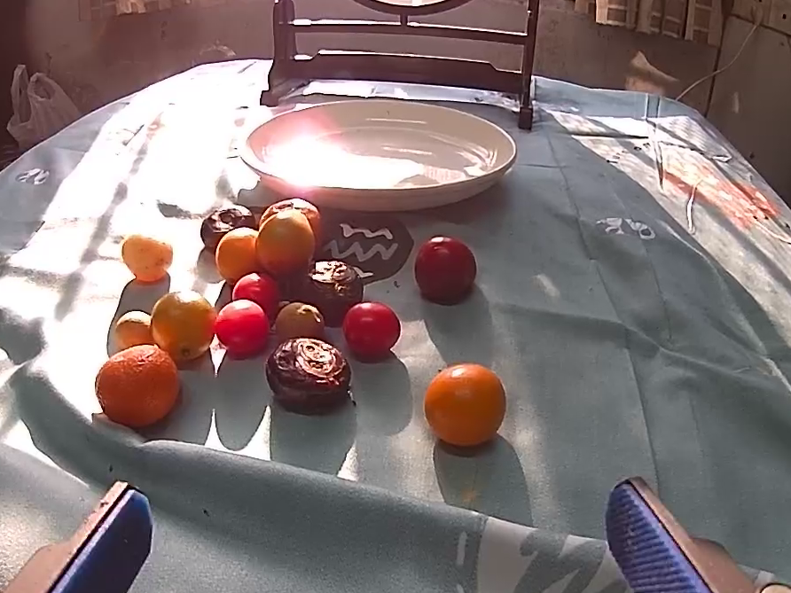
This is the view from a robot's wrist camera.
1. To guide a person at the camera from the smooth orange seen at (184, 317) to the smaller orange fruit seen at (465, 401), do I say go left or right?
Right
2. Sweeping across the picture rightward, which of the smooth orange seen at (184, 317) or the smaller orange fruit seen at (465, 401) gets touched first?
The smooth orange
